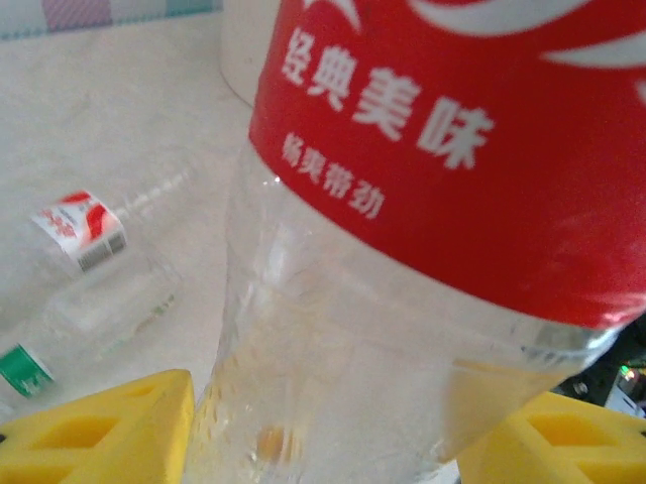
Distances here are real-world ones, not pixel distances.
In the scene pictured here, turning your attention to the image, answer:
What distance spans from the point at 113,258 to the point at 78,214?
0.045 metres

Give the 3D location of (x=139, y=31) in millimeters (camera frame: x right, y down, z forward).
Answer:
(-258, -308, 570)

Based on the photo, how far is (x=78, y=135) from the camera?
44.0 cm

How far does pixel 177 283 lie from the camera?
1.212 feet

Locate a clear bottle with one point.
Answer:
(86,273)

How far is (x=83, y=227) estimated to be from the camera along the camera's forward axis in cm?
32.0

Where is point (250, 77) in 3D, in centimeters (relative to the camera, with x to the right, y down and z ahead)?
(-8.8, -21.9, 52.0)

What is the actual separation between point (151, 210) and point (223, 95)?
22.1cm

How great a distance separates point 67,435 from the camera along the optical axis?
7.0 centimetres

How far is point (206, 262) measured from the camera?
40.6cm

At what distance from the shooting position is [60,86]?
470 millimetres

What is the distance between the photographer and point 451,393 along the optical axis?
6.8 centimetres

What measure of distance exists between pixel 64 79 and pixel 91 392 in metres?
0.382

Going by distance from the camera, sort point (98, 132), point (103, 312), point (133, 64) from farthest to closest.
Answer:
point (133, 64), point (98, 132), point (103, 312)

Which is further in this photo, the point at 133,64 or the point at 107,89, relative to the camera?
the point at 133,64

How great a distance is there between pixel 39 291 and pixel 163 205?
141mm

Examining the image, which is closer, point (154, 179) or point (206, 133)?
point (154, 179)

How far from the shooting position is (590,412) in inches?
2.71
